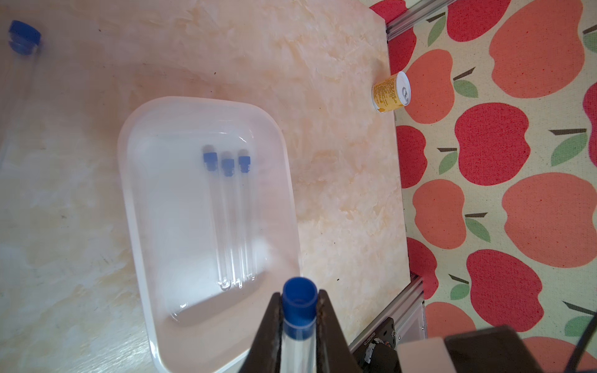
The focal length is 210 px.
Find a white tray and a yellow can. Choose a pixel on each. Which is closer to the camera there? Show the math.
White tray: at (202, 342), depth: about 24.1 cm
Yellow can: at (390, 92), depth: about 49.0 cm
Compare the depths: 24.1 < 49.0
Closer to the camera: white tray
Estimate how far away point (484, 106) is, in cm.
51.2
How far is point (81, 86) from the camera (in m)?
0.195
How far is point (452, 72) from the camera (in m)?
0.554
